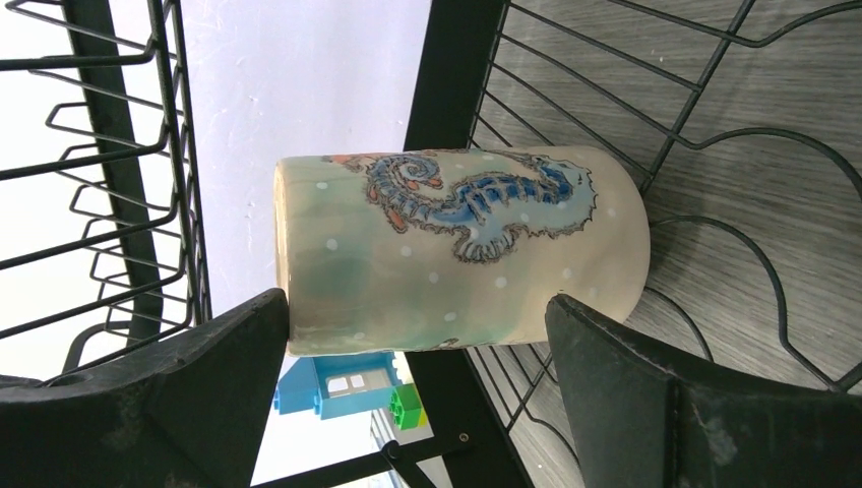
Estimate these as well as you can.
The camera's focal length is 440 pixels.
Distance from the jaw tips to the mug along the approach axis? 0.5 inches in the pointing direction.
